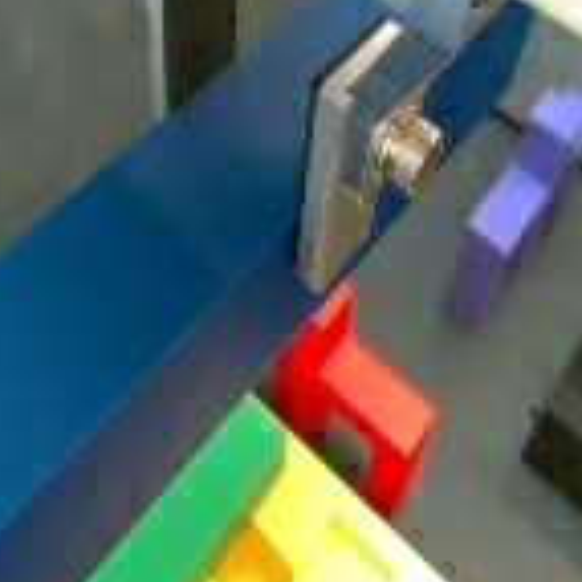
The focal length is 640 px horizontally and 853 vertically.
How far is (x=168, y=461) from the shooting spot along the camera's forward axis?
14.6 centimetres

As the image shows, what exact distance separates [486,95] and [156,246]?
0.440 ft

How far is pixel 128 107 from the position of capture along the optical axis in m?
0.48

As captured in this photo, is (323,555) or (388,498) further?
(388,498)

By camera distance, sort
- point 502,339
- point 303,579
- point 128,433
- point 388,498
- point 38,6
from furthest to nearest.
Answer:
point 502,339 > point 38,6 > point 388,498 > point 303,579 > point 128,433

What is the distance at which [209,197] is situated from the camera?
0.15 meters

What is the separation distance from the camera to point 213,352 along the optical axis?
14.1 centimetres

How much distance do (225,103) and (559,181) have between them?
37.2 centimetres

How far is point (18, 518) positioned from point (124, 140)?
0.40m

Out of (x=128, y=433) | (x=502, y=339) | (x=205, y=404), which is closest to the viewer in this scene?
(x=128, y=433)

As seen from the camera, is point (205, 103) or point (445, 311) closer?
point (205, 103)

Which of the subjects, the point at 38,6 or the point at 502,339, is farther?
the point at 502,339

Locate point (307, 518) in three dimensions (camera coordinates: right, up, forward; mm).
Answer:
(8, -93, 349)

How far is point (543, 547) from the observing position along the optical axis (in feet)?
1.35

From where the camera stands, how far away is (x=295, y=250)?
0.15 meters

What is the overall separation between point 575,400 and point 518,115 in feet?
0.75

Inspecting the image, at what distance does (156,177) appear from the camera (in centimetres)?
15.0

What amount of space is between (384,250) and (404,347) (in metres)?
0.07

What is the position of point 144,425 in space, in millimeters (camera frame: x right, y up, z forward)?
(-30, -21, 129)

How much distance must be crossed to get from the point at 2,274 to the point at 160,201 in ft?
0.12

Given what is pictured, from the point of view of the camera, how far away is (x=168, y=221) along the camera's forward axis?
144mm

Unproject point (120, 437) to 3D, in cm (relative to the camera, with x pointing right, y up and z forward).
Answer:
(-3.4, -2.2, 12.4)

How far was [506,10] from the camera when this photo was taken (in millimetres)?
204
